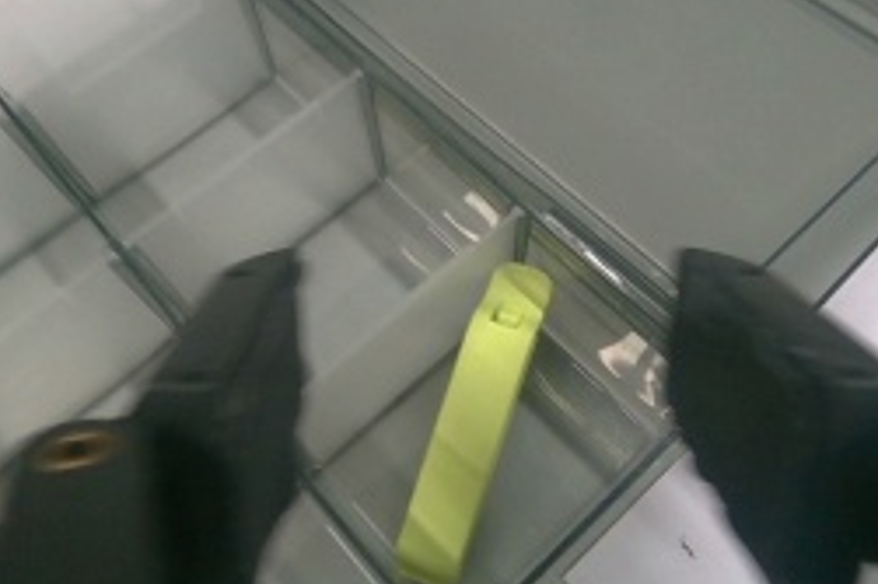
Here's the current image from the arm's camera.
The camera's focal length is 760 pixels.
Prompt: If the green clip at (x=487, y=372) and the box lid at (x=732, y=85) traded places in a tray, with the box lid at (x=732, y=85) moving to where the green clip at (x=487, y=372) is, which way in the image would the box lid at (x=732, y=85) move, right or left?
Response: left

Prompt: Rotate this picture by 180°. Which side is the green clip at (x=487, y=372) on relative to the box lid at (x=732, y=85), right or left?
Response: right

